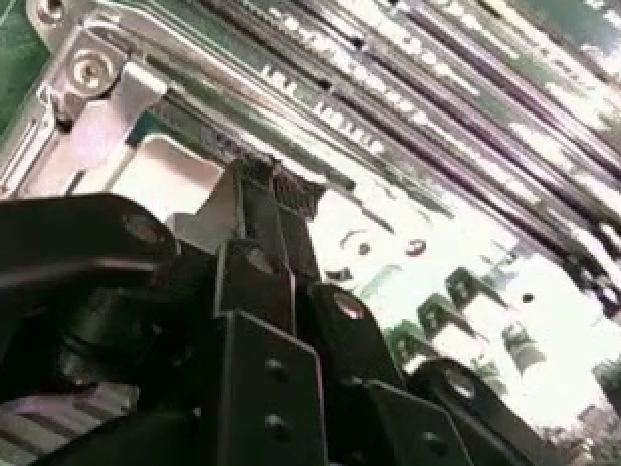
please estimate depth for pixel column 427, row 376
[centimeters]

About 12.3 centimeters.

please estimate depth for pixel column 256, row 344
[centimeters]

About 9.6 centimeters.

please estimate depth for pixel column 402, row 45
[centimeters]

About 16.0 centimeters.

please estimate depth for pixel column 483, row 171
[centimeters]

About 17.6 centimeters.

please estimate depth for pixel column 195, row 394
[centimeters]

About 9.3 centimeters.

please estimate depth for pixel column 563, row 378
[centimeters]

About 21.0 centimeters.

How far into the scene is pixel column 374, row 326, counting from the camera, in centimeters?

12.9 centimeters.

